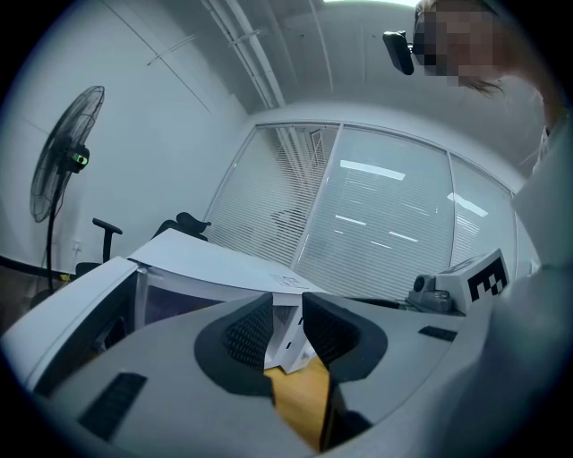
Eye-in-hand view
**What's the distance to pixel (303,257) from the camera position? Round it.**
Approximately 92 cm

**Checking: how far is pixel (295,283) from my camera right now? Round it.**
Approximately 34 cm

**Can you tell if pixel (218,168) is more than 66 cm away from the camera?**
Yes

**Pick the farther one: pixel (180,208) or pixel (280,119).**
Pixel (280,119)

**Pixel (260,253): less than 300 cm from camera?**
Yes

